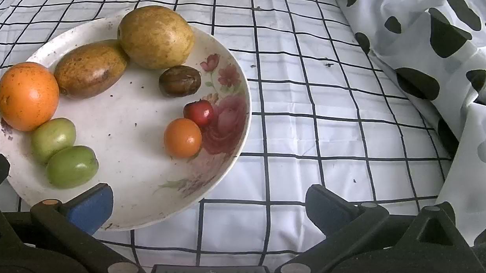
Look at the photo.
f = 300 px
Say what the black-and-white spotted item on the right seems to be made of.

It seems to be made of soft fabric.

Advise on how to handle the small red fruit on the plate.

Grip it gently to avoid crushing it.

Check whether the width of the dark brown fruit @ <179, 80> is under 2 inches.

yes

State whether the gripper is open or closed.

It is open.

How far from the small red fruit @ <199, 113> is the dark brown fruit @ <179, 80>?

1.3 inches

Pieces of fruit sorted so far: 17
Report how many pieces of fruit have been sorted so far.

17 pieces

